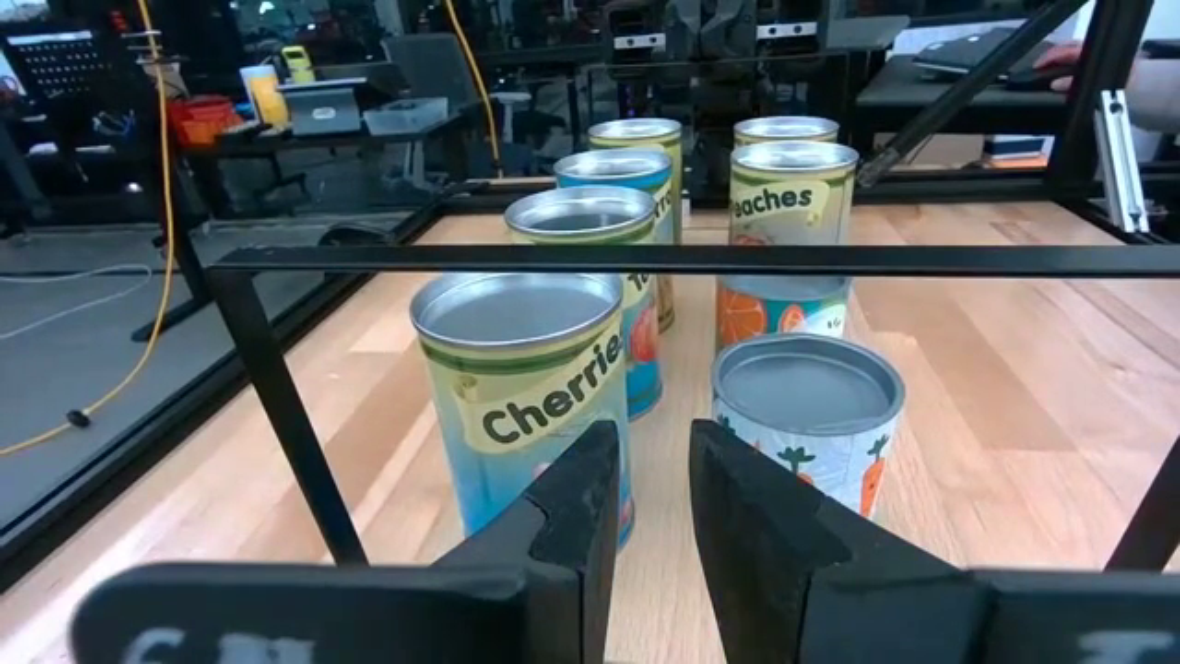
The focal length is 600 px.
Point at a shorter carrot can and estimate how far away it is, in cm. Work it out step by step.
Pixel: (810, 428)
Endpoints: (729, 348), (889, 447)
Apparent size = √((889 - 729)² + (447 - 348)²) = 188 px
Real size ≈ 6.7 cm
Depth = focal length · real size / apparent size = 600 · 6.7 / 188 = 21.4 cm
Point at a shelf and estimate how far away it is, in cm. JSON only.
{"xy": [959, 260], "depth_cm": 10.1}
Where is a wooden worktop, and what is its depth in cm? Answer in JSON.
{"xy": [1005, 395], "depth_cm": 38.2}
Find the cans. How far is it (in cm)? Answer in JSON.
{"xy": [793, 213], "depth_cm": 31.2}
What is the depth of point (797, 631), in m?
0.062
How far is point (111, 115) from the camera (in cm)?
199.0
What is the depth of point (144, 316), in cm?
279.1
